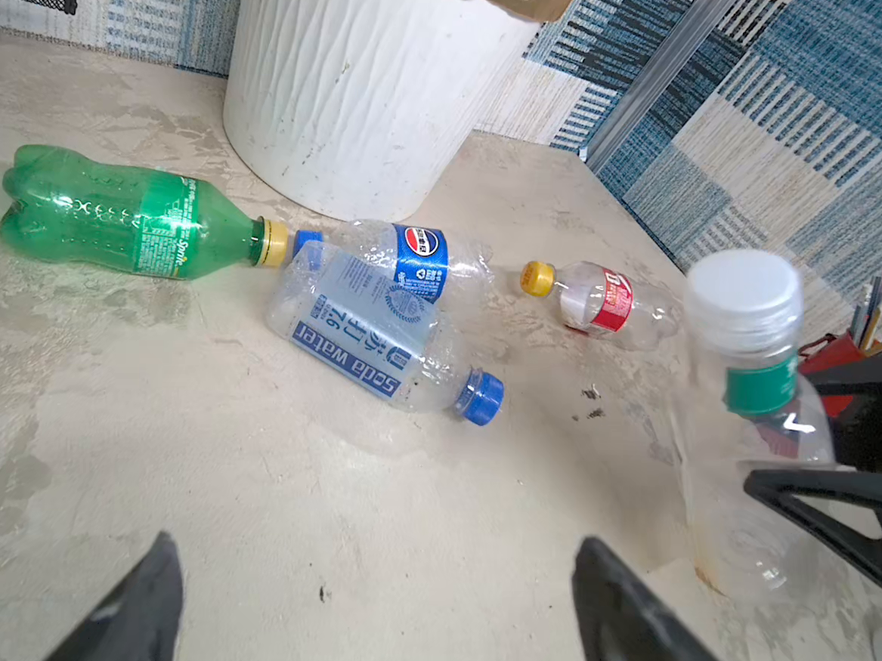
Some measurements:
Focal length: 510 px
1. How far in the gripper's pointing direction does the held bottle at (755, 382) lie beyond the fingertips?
Estimated 4.5 in.
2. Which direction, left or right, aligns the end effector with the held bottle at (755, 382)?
Going by the photo, right.
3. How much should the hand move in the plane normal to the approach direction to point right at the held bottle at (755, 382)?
It's 6.6 in right and 2.1 in down.
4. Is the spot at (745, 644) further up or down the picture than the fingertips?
The spot at (745, 644) is further down in the picture.
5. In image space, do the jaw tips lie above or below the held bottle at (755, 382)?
In the image, the jaw tips are below the held bottle at (755, 382).
